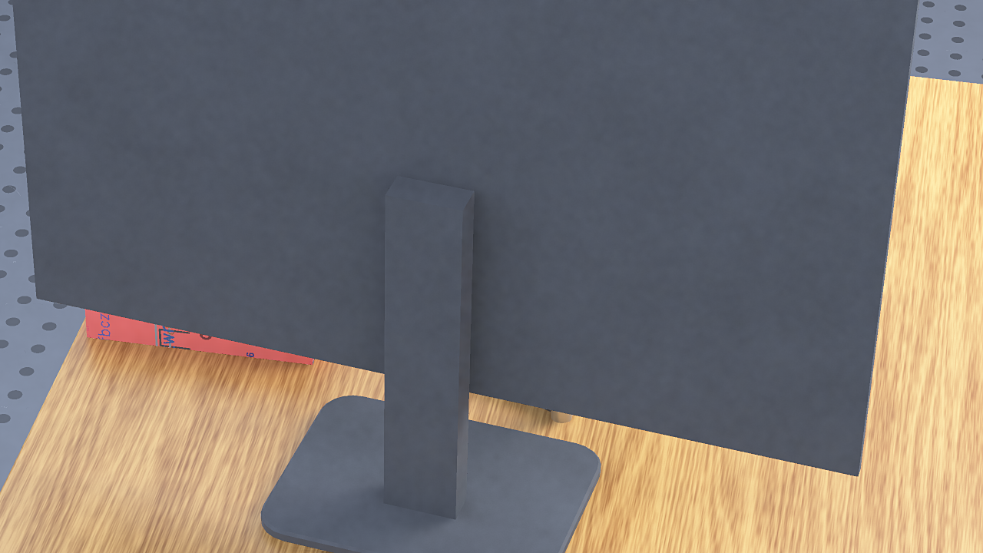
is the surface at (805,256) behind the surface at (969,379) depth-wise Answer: No
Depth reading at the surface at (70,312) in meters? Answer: 3.45
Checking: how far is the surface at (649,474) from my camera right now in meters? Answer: 2.19
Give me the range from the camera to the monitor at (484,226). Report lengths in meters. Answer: 2.00
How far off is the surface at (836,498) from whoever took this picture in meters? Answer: 2.17
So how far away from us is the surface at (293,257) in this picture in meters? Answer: 2.07
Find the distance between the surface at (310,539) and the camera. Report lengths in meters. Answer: 2.10
